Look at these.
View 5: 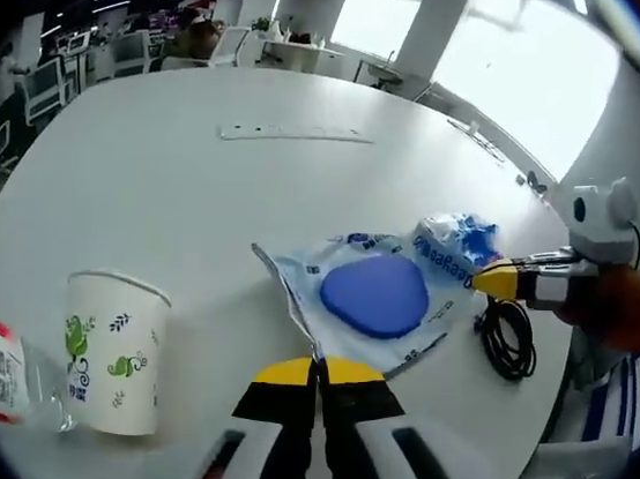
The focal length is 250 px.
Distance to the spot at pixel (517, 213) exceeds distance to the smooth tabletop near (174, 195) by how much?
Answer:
31.2 centimetres
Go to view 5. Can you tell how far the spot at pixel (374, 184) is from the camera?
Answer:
33.0 centimetres
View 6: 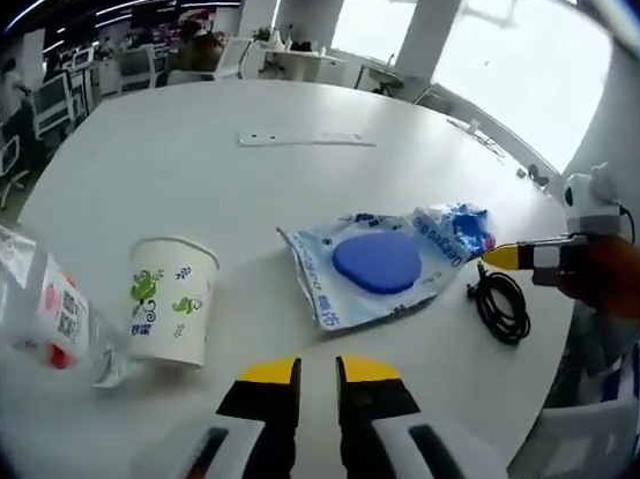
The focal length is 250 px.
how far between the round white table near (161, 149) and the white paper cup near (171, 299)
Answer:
32.4 centimetres
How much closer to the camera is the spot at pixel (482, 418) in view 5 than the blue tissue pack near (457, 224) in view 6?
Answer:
16.9 centimetres
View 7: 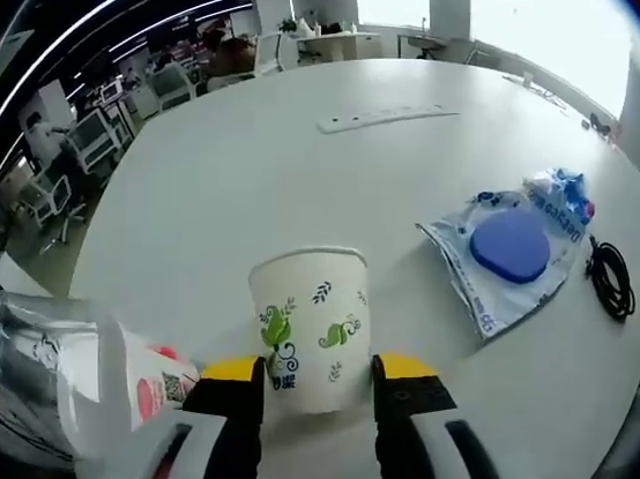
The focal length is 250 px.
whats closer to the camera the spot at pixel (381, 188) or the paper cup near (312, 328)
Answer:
The paper cup near (312, 328)
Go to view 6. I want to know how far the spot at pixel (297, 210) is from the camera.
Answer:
28.5 centimetres
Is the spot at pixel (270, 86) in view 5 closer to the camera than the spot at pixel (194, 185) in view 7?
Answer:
No
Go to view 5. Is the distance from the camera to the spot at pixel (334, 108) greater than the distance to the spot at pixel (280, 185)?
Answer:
Yes
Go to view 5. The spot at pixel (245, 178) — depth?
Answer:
25.9 centimetres
